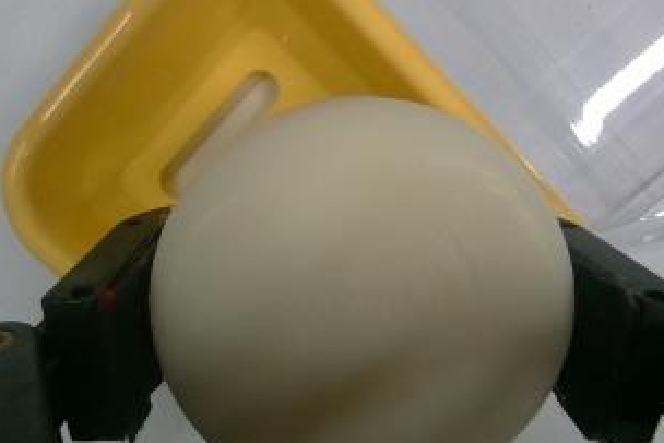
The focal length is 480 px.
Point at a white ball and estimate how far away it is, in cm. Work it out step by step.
Pixel: (361, 280)
Endpoints: (151, 292), (571, 292)
Apparent size = 571 - 151 = 420 px
True size ≈ 6.4 cm
Depth = focal length · true size / apparent size = 480 · 6.4 / 420 = 7.3 cm
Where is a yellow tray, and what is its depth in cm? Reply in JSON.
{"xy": [212, 22], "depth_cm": 11.3}
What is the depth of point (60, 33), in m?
0.131
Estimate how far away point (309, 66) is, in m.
0.119
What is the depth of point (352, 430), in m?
0.072
